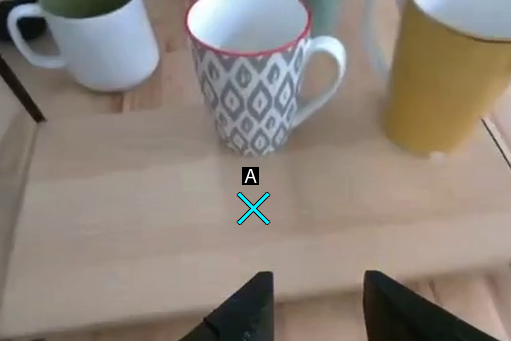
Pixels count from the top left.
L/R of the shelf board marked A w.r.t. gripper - left
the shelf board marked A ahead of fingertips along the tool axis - 19.7 centimetres
